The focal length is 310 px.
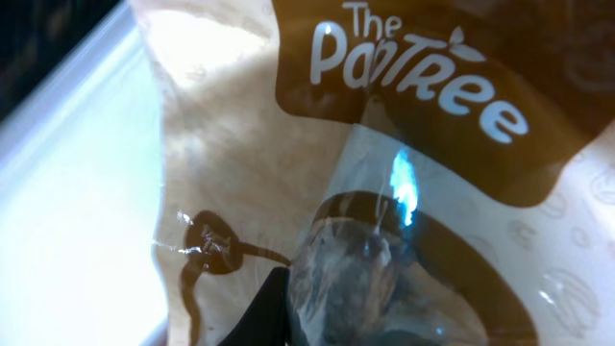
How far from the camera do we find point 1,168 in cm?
37.8

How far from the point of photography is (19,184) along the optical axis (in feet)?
1.214

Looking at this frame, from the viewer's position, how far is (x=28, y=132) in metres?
0.379
